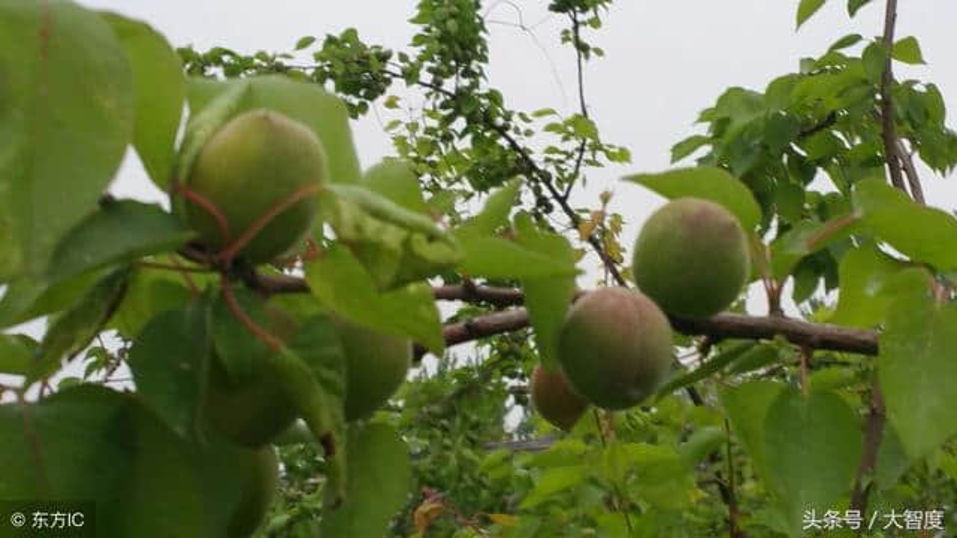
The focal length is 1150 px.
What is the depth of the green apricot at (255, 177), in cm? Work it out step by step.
Opposite edges: (256, 108), (256, 264)
Physical span ≈ 3.6 cm
Span in pixels = 264 − 108 = 156 px
Depth = focal length × physical span ÷ span in pixels = 1150 × 3.6 ÷ 156 = 26.5 cm
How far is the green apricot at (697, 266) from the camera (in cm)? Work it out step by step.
Opposite edges: (690, 197), (690, 320)
Physical span ≈ 3.8 cm
Span in pixels = 320 − 197 = 123 px
Depth = focal length × physical span ÷ span in pixels = 1150 × 3.8 ÷ 123 = 35.5 cm
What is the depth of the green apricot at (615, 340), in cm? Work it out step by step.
Opposite edges: (615, 286), (615, 410)
Physical span ≈ 3.7 cm
Span in pixels = 410 − 286 = 124 px
Depth = focal length × physical span ÷ span in pixels = 1150 × 3.7 ÷ 124 = 34.3 cm
